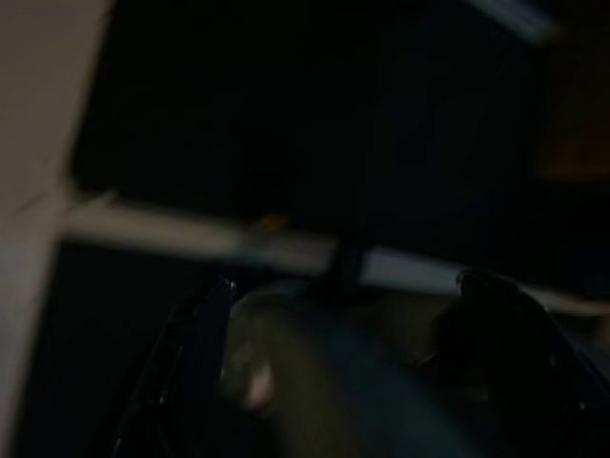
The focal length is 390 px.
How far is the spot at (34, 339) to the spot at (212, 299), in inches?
19.7 inches
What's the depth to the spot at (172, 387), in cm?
7.0 centimeters
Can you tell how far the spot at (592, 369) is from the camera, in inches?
2.8 inches
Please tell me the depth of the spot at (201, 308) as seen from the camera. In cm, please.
8.8 centimeters
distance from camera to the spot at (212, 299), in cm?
9.5 centimeters
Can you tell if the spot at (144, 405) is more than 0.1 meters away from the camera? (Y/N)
N
